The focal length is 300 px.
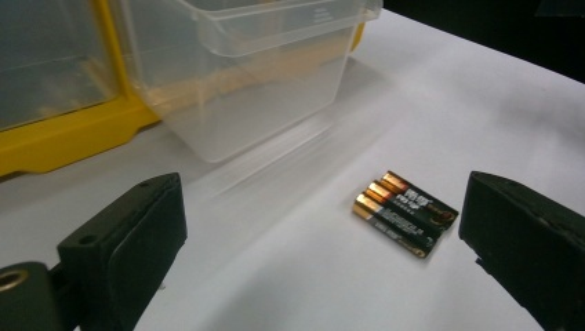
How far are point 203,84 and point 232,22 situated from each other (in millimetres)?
32

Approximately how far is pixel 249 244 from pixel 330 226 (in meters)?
0.049

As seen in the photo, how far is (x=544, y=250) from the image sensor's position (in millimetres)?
65

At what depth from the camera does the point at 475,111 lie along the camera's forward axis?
305 mm

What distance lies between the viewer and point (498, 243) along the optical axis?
76mm

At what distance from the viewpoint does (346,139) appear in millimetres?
238

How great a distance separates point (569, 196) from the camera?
0.754 ft

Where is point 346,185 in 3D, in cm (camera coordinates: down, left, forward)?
(1.3, -3.7, 20.3)

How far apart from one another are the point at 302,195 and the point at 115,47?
0.139m

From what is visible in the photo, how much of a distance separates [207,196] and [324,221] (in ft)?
0.234

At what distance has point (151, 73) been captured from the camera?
15.9 centimetres

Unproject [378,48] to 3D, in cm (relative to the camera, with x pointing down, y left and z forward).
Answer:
(-15.0, -11.0, 38.2)

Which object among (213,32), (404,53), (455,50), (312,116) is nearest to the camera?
(213,32)

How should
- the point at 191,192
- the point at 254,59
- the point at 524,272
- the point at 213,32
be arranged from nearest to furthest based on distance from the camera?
1. the point at 524,272
2. the point at 213,32
3. the point at 254,59
4. the point at 191,192

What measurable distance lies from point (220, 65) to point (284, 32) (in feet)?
0.101

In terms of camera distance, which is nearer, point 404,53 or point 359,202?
point 359,202

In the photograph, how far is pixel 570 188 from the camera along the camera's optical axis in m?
0.237

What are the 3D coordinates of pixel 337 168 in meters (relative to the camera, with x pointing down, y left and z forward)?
(0.002, -0.032, 0.212)

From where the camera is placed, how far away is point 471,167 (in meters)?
0.238

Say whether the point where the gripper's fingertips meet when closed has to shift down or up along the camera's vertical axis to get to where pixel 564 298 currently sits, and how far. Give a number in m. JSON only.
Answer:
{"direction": "down", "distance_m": 0.020}

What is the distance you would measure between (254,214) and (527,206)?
5.17 inches

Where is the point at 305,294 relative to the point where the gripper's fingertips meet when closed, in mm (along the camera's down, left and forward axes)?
(55, 3, 32)

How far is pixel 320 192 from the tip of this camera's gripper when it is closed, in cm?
8.2

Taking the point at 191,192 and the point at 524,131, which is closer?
the point at 191,192

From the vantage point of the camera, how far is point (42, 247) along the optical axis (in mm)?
142

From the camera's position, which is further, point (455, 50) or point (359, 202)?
point (455, 50)

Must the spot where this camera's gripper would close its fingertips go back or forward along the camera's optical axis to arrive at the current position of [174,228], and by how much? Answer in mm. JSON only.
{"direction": "back", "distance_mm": 31}
